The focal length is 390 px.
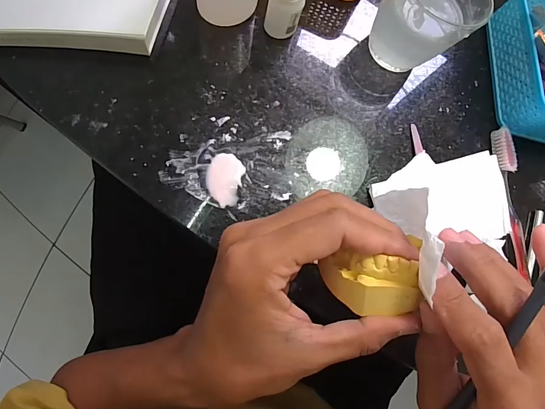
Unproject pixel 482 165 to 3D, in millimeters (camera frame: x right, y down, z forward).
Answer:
(163, -32, 268)

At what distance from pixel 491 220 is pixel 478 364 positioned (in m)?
0.17

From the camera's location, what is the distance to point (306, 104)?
10.67 inches

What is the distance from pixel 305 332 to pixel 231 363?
0.04 meters

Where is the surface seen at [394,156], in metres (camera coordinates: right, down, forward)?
(0.090, -0.036, 0.275)

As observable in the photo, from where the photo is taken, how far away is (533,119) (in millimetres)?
249

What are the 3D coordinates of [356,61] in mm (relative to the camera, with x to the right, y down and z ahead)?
(62, -112, 281)

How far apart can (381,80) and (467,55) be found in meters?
0.10

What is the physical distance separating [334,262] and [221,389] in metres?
0.09

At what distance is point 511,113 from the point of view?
26.8cm

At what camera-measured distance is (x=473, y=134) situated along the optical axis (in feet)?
0.93

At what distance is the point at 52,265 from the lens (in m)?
0.93

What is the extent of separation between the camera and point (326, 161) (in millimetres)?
692

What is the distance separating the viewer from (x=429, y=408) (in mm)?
158

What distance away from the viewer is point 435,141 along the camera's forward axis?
0.914 feet

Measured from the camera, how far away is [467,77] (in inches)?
11.48
